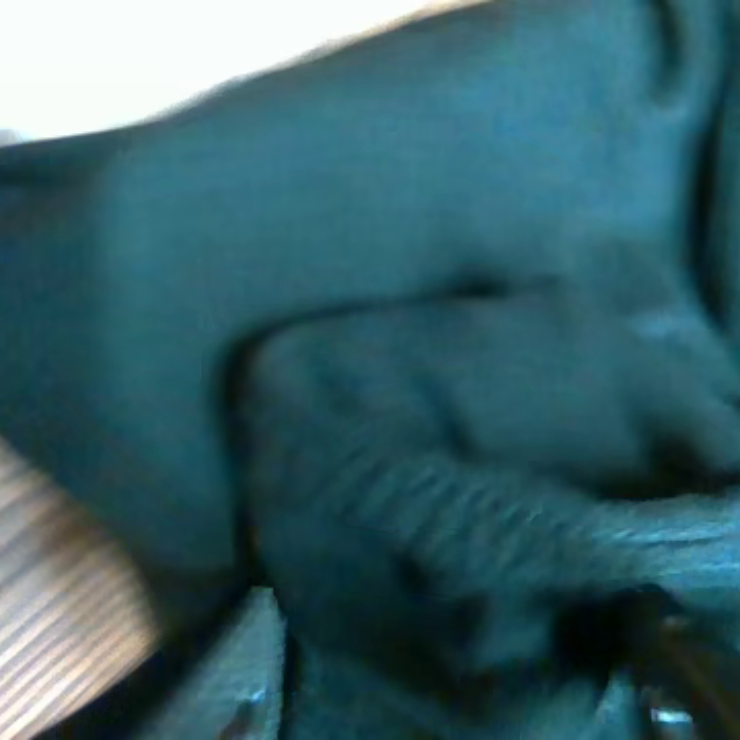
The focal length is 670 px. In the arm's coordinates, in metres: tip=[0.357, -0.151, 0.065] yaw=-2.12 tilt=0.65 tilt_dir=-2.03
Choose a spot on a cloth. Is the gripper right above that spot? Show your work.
Cloth: pixel (280, 297)
Spot straight below the gripper: (257, 414)
Offset right in the picture ≈ 0.003 m
Offset up in the picture ≈ 0.030 m
Picture right, in the arm's axes = (cos(yaw), sin(yaw)) = (cos(-2.12), sin(-2.12)) = (-0.522, -0.853)
Picture up, in the arm's axes = (-sin(yaw), cos(yaw)) = (0.853, -0.522)
Move = offset right × picture right + offset up × picture up = 0.003 × (-0.522, -0.853) + 0.030 × (0.853, -0.522) = (0.024, -0.018) m
New position = tip + move = (0.357, -0.151) + (0.024, -0.018) = (0.381, -0.169) m
Length of the move = √(0.024² + (-0.018)²) = 0.030 m
Lined up (within 0.02 m)? 0.030 ≥ 0.02, so no
